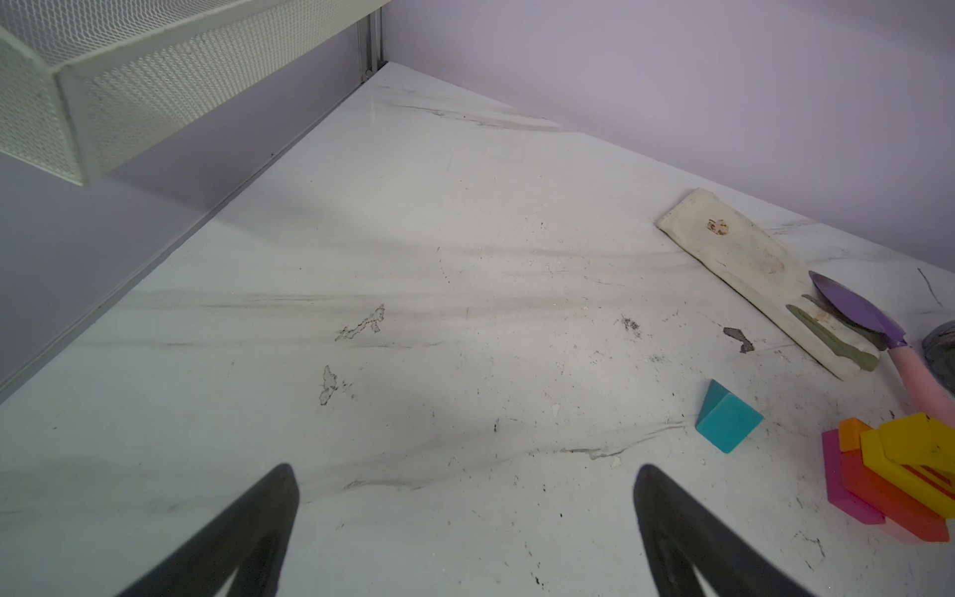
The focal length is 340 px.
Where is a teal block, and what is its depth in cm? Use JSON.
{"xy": [727, 419], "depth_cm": 27.6}
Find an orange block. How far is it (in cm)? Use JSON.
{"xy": [850, 428], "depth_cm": 28.2}
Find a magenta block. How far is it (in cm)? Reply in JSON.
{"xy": [843, 498], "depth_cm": 26.3}
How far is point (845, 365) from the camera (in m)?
0.337
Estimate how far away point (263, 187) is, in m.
0.347
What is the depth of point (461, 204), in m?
0.384
